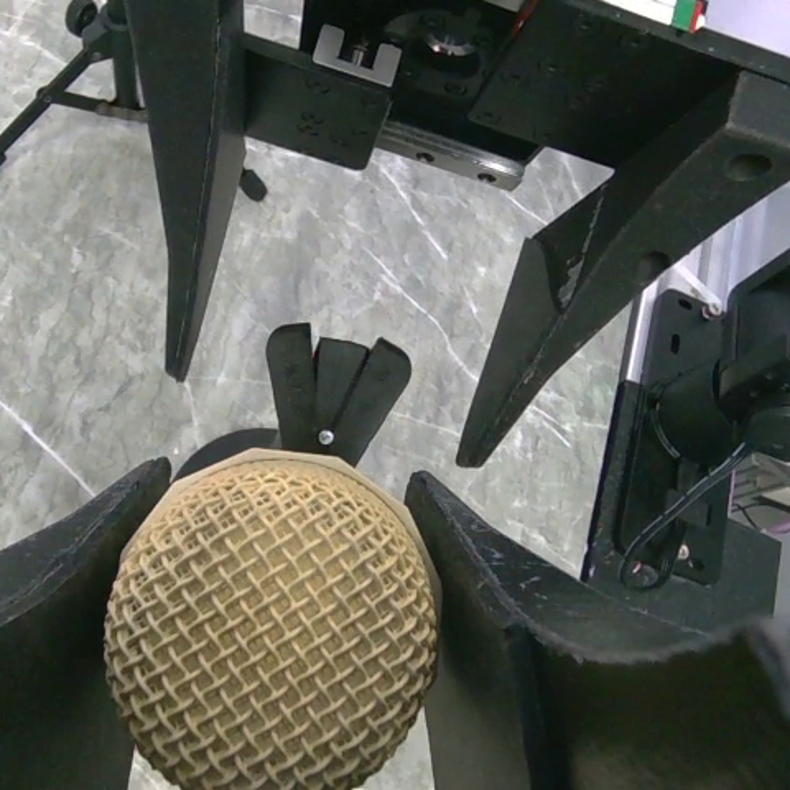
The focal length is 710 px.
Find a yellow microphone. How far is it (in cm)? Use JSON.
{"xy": [270, 641], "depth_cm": 9.0}
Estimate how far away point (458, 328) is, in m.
0.470
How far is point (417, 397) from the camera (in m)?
0.445
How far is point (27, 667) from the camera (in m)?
0.074
